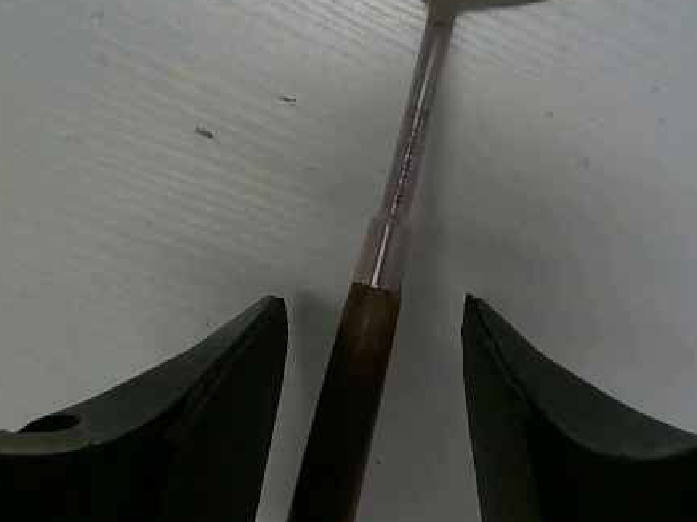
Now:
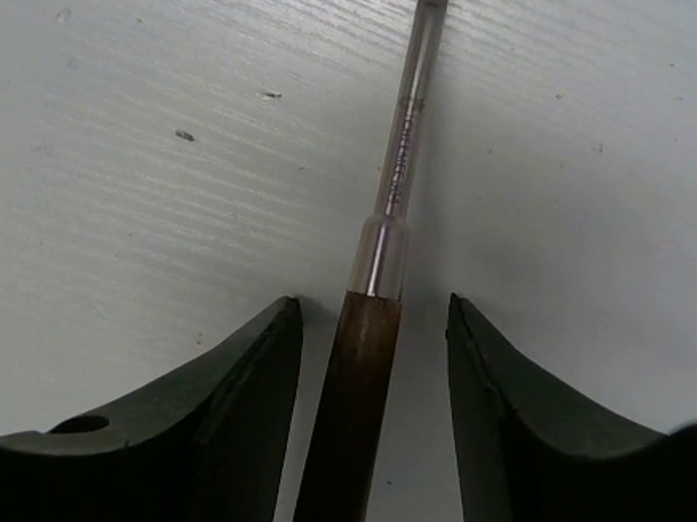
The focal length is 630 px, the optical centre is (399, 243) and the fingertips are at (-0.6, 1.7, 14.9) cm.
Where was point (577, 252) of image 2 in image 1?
[563, 258]
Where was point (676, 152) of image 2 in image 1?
[655, 170]
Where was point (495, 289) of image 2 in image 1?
[488, 289]
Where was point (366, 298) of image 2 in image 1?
[369, 289]
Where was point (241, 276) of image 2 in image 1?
[249, 265]
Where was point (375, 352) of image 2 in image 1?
[375, 342]
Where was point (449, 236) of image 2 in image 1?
[447, 237]
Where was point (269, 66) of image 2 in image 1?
[286, 73]
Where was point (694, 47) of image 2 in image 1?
[675, 74]
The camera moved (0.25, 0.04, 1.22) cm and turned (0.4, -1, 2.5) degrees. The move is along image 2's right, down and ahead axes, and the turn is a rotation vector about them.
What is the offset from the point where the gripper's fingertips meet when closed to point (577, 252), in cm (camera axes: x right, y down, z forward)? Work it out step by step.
Match in image 1: (563, 258)
Lens distortion: small
With the camera's turn undone = (563, 258) rotated by (-0.4, 1, -2.5) degrees = (575, 255)
Disparity in y = 255 − 252 = 3 px, too small to triangulate
Estimated depth ≈ 14.8 cm
Right of the camera = (x − centre x) × depth / focal length = (577 − 399) × 14.8 / 630 = 4.2 cm
Down from the camera = (y − centre y) × depth / focal length = (252 − 243) × 14.8 / 630 = 0.2 cm
Offset = (right, down, depth) − fingertips = (4.2, 0.2, 14.8) − (-0.6, 1.7, 14.9) = (4.8, -1.5, -0.1) cm
If I closed now, would that point be between the fingertips? maybe
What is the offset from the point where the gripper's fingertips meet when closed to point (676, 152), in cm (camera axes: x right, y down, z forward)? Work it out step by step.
Match in image 1: (655, 170)
Lens distortion: small
With the camera's turn undone = (655, 170) rotated by (-0.4, 1, -2.5) degrees = (664, 163)
Disparity in x = 664 − 676 = -12 px
Pixels from centre = 664 − 399 = 265 px
Depth = (focal length × move right − pixels from centre × move ahead) / disparity = (630 × 0.25 − 265 × 1.22) / (-12) = (157.5 − 323.3) / (-12) = -165.8 / (-12) = 13.8 cm
Right of the camera = (x − centre x) × depth / focal length = (676 − 399) × 13.8 / 630 = 6.1 cm
Down from the camera = (y − centre y) × depth / focal length = (152 − 243) × 13.8 / 630 = -2.0 cm
Offset = (right, down, depth) − fingertips = (6.1, -2.0, 13.8) − (-0.6, 1.7, 14.9) = (6.7, -3.7, -1.1) cm
If I closed now, would that point be between the fingertips? no
